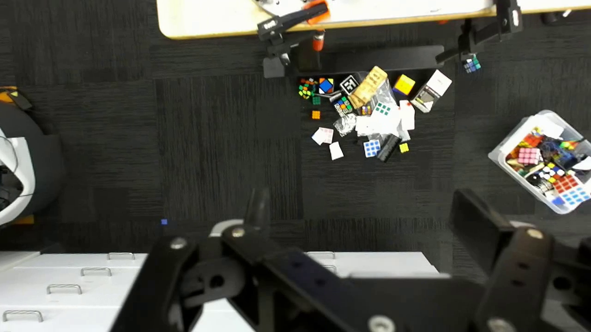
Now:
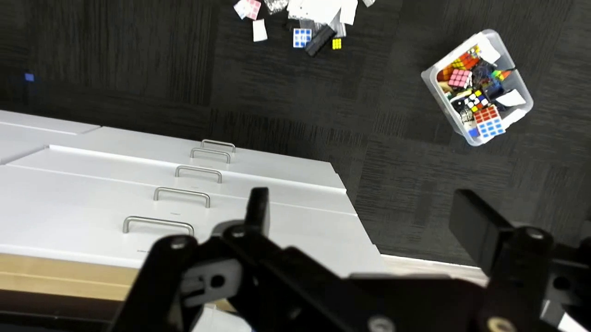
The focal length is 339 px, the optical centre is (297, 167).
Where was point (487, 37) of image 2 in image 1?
[545, 116]
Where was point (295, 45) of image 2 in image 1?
[368, 155]
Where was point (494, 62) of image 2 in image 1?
[559, 137]
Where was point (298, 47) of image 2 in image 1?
[371, 156]
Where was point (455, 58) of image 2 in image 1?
[519, 141]
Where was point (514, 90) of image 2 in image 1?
[588, 157]
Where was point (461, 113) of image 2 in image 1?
[539, 186]
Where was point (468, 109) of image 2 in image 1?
[546, 181]
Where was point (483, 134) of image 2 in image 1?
[568, 202]
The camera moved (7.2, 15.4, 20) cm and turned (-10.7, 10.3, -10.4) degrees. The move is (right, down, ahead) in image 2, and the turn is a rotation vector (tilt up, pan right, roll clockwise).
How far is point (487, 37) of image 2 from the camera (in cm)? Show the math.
In image 1: (545, 116)
Lens distortion: small
With the camera's turn undone = (545, 116) rotated by (10.7, -10.3, 10.4) degrees = (478, 96)
Shift in y = 96 - 37 = 59 px
Pixels from centre = 96 - 167 = -71 px
Depth = (focal length * move down - pixels from centre * move ahead) / shift = (339 * 15.4 - (-71) * 20) / 59 = (5220.6 - (-1420)) / 59 = 6640.6 / 59 = 112.6 cm
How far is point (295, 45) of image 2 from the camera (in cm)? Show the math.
In image 1: (368, 155)
Lens distortion: small
With the camera's turn undone = (368, 155) rotated by (10.7, -10.3, 10.4) degrees = (314, 99)
Shift in y = 99 - 45 = 54 px
Pixels from centre = 99 - 167 = -68 px
Depth = (focal length * move down - pixels from centre * move ahead) / shift = (339 * 15.4 - (-68) * 20) / 54 = (5220.6 - (-1360)) / 54 = 6580.6 / 54 = 121.9 cm
